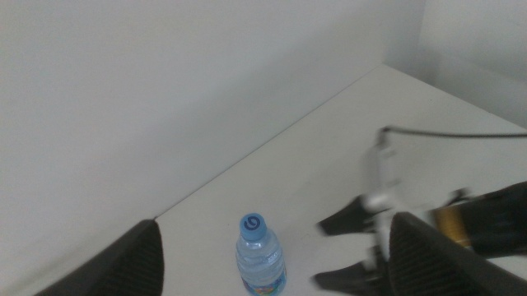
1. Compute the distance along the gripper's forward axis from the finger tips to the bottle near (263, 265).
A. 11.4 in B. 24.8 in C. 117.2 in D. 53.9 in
A.
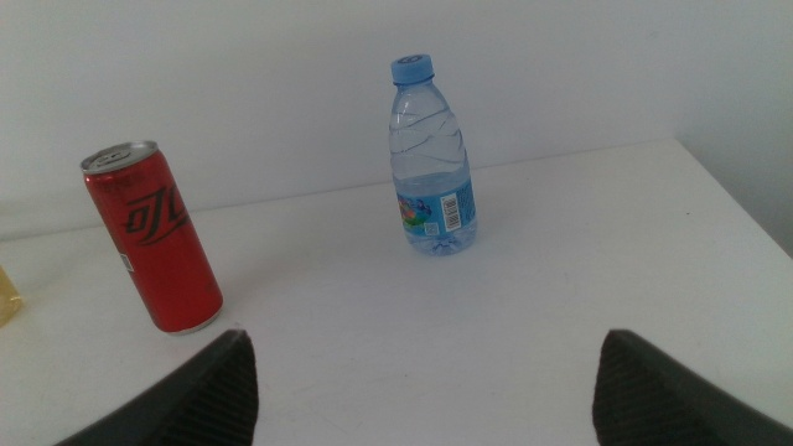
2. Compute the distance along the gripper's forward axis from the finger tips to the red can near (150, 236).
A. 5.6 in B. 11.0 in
B.
